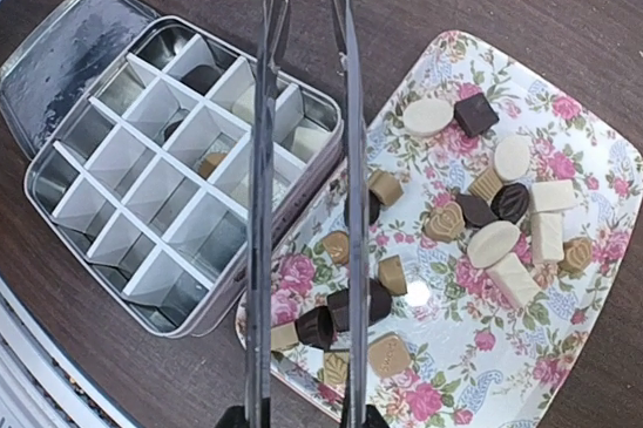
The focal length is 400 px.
**Question:** Would the centre of the photo get closer to the floral tray @ column 492, row 361 if the floral tray @ column 492, row 361 were nudged slightly rightward?
**Answer:** no

**Question:** If the goal is to get the floral tray @ column 492, row 361 farther from the photo's vertical midline, should I tap its left or right side?
**Answer:** left

